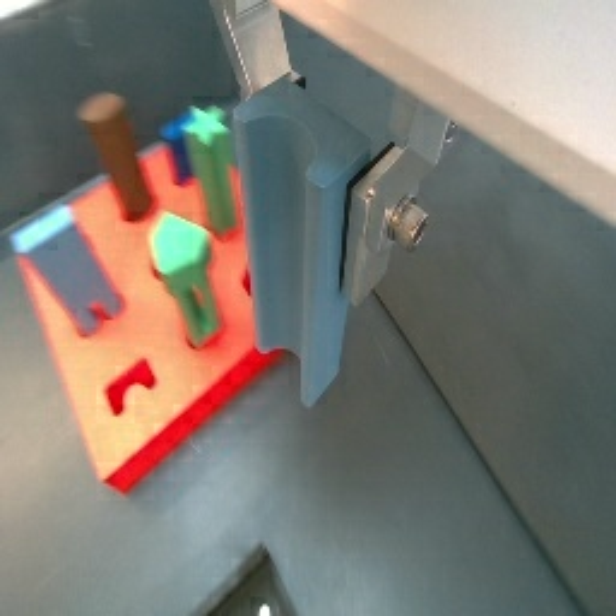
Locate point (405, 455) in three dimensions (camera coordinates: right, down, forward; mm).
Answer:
(103, 110, 369)

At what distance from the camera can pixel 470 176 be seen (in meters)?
0.362

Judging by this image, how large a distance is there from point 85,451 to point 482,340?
39.3 cm

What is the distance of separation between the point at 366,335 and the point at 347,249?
0.304m

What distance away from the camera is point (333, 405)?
0.387 metres

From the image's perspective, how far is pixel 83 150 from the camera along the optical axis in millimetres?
468

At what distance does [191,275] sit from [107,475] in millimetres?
148

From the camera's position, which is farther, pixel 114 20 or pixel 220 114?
pixel 114 20

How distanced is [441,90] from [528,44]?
0.015 meters

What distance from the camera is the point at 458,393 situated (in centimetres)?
37.6

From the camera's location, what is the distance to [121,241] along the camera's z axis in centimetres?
39.5

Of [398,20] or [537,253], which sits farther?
[537,253]

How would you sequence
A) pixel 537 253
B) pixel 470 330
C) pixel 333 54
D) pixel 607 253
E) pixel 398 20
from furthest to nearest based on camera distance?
pixel 333 54
pixel 470 330
pixel 537 253
pixel 607 253
pixel 398 20

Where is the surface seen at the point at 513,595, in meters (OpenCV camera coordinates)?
(0.187, 0.190, 0.326)

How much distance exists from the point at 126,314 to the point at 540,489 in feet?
1.322

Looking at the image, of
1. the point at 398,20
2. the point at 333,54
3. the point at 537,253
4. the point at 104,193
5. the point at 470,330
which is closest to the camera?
the point at 398,20

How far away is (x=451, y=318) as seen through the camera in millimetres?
378

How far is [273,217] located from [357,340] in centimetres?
29.2

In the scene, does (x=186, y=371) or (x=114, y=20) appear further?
(x=114, y=20)

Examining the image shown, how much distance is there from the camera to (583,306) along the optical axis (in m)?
0.309

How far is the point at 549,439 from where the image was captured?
327mm

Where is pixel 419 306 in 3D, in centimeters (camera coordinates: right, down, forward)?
(12.6, -0.1, 39.7)

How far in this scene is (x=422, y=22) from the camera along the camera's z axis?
7.0 cm
